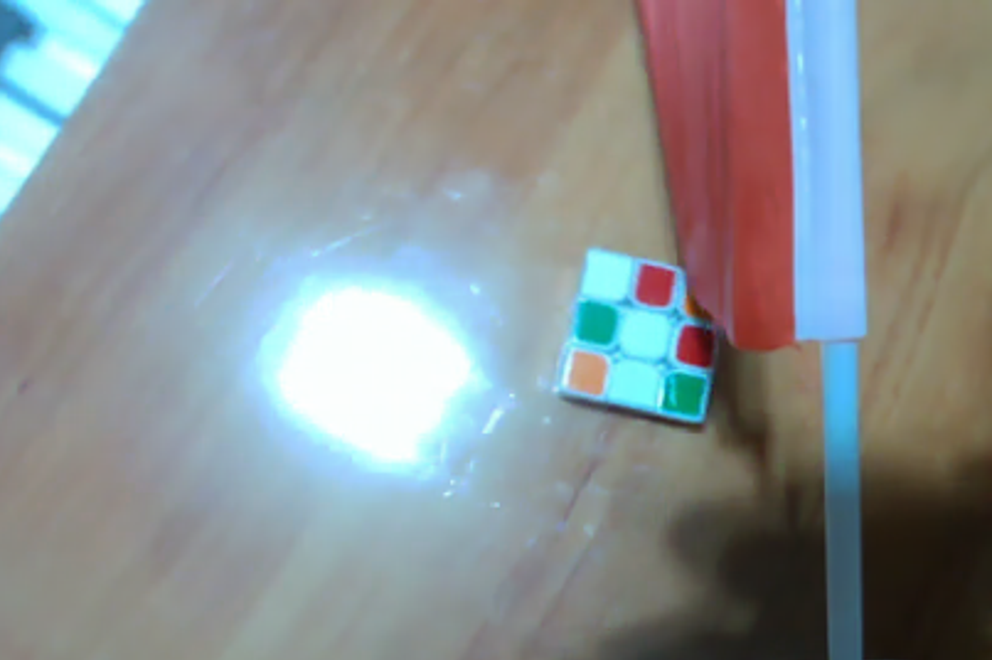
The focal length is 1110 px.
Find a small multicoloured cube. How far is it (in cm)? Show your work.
Location: (636, 365)
Endpoints: (629, 408), (661, 264)
Apparent span = √((661 − 629)² + (408 − 264)²) = 148 px
Actual span ≈ 5.4 cm
Depth = focal length × actual span ÷ apparent span = 1110 × 5.4 ÷ 148 = 40.5 cm
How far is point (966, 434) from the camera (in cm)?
48.5
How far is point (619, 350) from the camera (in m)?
0.41
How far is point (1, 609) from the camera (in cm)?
43.9
